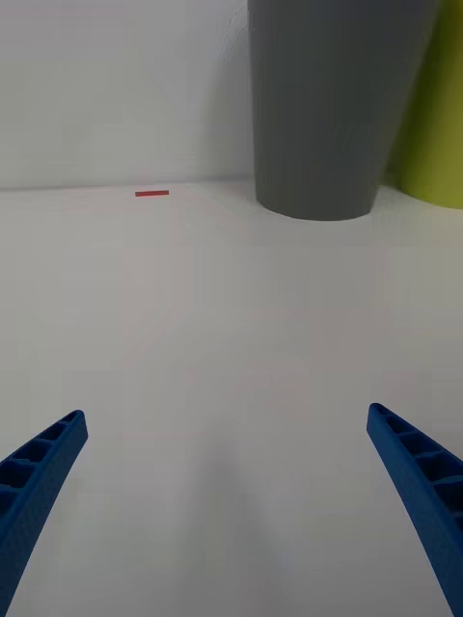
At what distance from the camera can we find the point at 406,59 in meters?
0.35

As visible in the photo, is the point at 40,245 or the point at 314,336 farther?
the point at 40,245

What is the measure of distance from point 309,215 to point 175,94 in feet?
0.80

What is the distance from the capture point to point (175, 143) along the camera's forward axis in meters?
0.53

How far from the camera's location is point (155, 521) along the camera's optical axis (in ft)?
0.52

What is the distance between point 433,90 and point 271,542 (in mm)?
516

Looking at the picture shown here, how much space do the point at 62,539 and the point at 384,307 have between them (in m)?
0.26

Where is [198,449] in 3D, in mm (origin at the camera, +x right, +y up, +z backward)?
(-16, -70, -189)

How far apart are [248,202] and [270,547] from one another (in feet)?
1.38

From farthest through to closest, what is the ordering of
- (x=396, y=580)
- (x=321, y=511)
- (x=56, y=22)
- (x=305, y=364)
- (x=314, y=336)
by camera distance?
(x=56, y=22), (x=314, y=336), (x=305, y=364), (x=321, y=511), (x=396, y=580)

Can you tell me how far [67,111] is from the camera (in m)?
0.49

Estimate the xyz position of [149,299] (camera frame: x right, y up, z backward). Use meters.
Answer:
(-0.065, 0.009, -0.308)

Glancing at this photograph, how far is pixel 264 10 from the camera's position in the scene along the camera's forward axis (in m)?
0.35

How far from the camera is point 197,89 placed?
49.7cm

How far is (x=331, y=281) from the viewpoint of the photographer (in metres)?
0.33

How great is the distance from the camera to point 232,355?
0.824ft

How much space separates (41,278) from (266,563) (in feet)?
0.97

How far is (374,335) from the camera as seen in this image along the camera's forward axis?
0.884 feet

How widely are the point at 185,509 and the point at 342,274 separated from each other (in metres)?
0.25

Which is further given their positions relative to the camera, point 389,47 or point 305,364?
point 389,47

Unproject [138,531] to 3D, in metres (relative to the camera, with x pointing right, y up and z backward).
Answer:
(-0.038, -0.091, -0.155)

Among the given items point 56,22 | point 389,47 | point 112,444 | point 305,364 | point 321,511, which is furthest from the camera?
point 56,22

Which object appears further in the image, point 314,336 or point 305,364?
point 314,336
